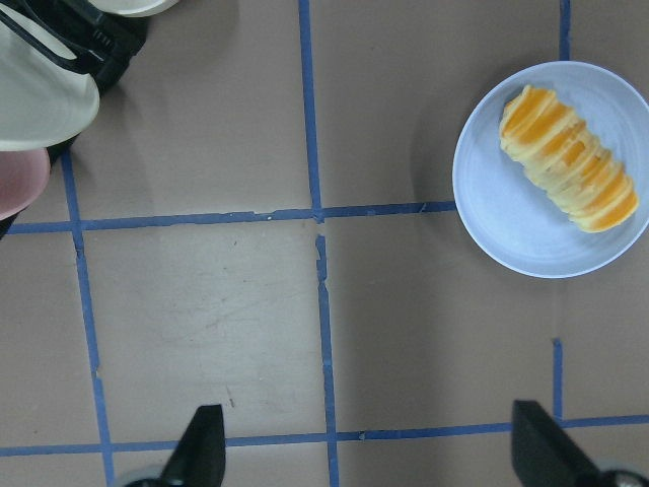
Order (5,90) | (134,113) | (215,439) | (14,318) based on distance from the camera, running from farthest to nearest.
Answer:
(14,318) > (134,113) > (5,90) > (215,439)

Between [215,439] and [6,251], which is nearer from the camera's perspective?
[215,439]

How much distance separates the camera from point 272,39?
1.448 ft

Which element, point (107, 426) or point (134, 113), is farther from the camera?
point (107, 426)

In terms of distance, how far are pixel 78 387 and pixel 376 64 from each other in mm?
446

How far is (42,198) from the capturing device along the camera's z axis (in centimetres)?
46.1

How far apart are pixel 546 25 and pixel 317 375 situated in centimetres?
40.9

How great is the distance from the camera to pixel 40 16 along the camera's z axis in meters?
0.413

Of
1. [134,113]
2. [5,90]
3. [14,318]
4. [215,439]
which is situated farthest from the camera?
[14,318]

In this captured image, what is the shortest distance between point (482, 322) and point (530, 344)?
0.057 metres

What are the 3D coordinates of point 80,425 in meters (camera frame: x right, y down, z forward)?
(-0.262, 0.191, 0.498)

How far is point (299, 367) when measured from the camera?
1.608ft

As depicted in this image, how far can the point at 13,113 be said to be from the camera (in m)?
0.369

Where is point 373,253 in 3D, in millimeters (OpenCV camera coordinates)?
(47, 8, 473)

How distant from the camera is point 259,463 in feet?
1.659

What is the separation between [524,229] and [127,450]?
1.556 ft

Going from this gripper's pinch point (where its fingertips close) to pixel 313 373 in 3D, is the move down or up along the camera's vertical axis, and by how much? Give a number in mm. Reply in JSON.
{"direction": "down", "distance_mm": 77}

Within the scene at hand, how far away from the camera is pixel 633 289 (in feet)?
1.580

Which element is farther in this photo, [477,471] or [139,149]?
[477,471]

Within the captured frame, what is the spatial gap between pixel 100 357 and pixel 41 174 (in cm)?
19.5

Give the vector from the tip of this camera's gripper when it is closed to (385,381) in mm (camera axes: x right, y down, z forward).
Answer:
(49, 86, 333)

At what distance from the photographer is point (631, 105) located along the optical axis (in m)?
0.436

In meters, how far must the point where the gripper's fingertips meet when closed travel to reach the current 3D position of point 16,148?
0.314

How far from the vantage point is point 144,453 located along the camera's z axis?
1.650 feet

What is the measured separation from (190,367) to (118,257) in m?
0.135

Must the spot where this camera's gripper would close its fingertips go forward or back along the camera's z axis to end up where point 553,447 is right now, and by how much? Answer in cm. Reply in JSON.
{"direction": "back", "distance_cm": 4.2}

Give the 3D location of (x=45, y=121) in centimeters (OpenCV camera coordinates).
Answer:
(-22.9, -10.1, 38.1)
